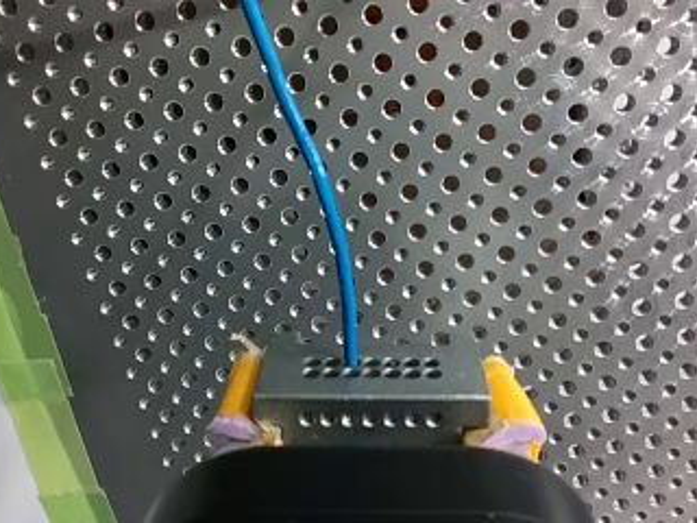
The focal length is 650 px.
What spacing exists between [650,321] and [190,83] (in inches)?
9.86

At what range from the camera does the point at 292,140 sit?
31.0 cm

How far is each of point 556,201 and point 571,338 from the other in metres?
0.073

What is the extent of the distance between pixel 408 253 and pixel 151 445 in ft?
0.626

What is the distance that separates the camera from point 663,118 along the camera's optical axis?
28.9 cm

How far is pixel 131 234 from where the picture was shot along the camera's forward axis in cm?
33.6

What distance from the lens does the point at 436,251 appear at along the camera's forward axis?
322 millimetres

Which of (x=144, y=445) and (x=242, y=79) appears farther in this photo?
(x=144, y=445)

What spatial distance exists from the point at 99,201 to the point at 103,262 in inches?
1.29

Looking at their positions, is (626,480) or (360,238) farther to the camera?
(626,480)

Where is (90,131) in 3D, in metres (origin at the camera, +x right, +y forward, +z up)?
(-0.124, 0.321, 0.062)

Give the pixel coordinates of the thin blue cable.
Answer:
(321, 186)

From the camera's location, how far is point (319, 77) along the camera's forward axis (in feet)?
0.981

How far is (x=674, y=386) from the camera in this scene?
33.8 cm

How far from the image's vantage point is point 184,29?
0.979 feet

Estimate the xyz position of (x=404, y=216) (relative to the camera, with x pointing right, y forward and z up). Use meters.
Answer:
(0.027, 0.318, 0.022)

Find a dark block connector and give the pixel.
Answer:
[369, 397]

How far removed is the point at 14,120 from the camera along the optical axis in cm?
32.2

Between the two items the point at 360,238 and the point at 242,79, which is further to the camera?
the point at 360,238
